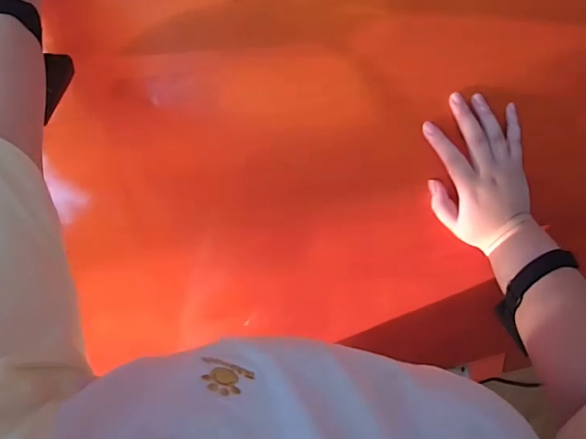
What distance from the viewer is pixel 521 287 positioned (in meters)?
0.429

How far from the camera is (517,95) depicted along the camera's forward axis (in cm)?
46.6

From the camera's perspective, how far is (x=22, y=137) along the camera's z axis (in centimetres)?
31.5

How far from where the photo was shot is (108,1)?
1.332ft

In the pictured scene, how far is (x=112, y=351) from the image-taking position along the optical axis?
1.785 feet

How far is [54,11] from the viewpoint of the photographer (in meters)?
0.410

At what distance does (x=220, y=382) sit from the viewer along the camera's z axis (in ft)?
0.839

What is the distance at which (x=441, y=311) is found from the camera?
0.653 meters

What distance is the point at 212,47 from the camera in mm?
429
